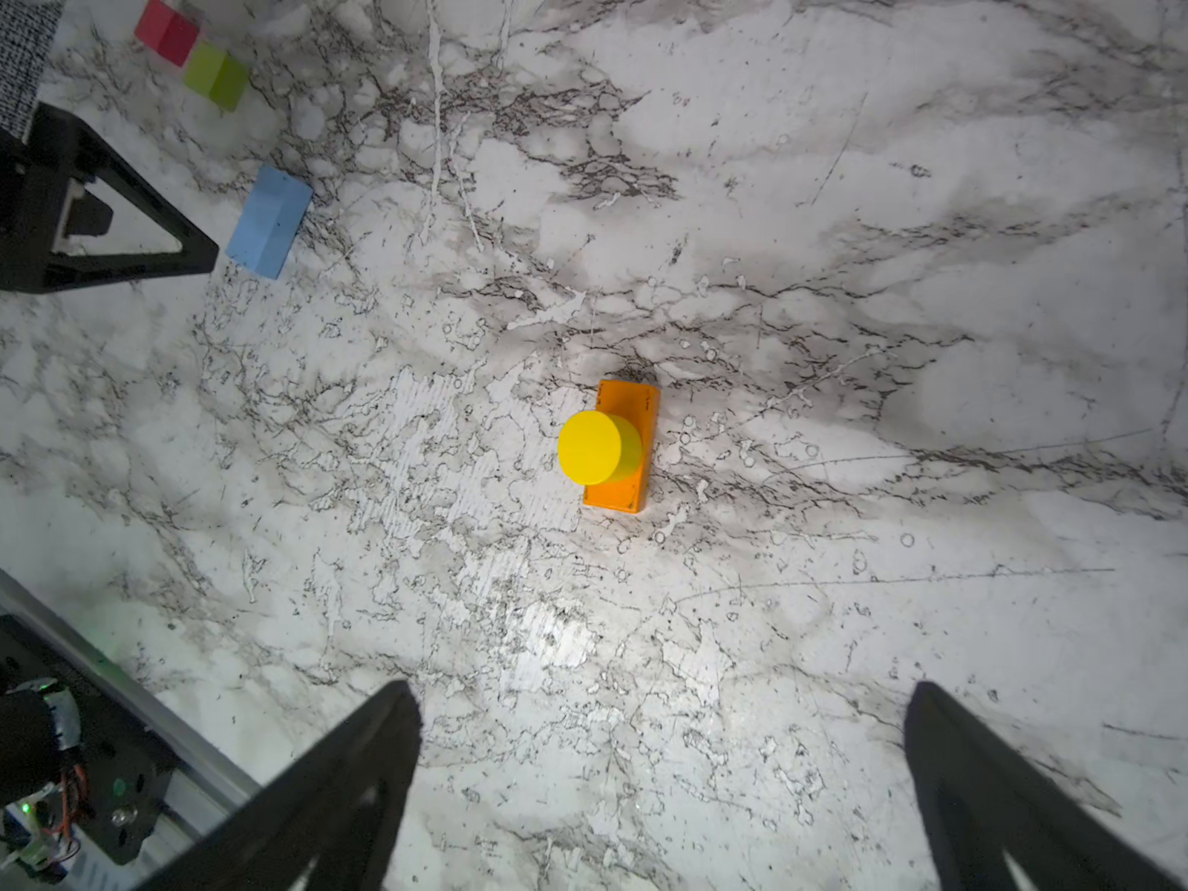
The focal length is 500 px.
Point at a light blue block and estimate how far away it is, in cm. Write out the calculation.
Location: (269, 221)
Opposite edges: (249, 270), (289, 174)
Apparent size = √((289 - 249)² + (270 - 174)²) = 104 px
Real size ≈ 6.1 cm
Depth = focal length × real size / apparent size = 500 × 6.1 / 104 = 29.3 cm
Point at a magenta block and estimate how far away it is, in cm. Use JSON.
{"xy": [168, 30], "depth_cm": 34.2}
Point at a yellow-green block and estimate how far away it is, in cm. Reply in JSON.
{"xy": [217, 75], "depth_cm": 32.6}
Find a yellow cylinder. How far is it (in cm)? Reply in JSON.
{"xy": [597, 446], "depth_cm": 20.8}
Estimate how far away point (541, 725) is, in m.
0.255
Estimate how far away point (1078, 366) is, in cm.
20.5
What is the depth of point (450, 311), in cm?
28.5
